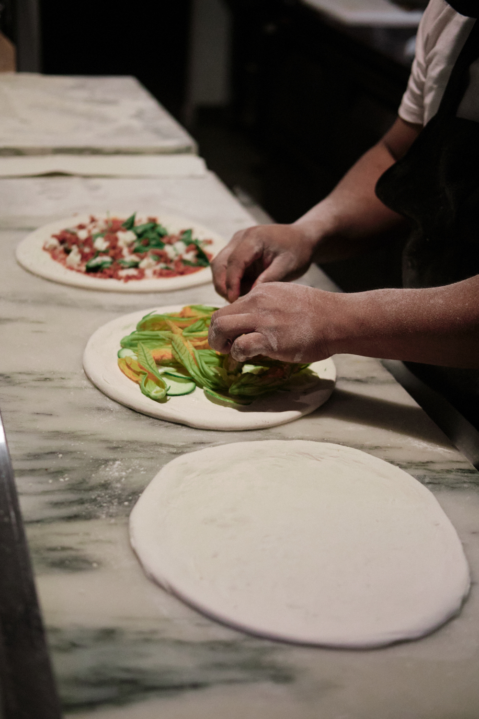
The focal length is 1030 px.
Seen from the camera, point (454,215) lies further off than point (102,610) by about 0.292 meters.
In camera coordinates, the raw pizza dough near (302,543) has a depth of 0.900 meters.
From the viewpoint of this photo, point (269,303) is 1.015 meters away.
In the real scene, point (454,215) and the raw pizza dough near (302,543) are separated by 0.436 meters, point to point.
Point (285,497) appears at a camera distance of 0.947 meters.
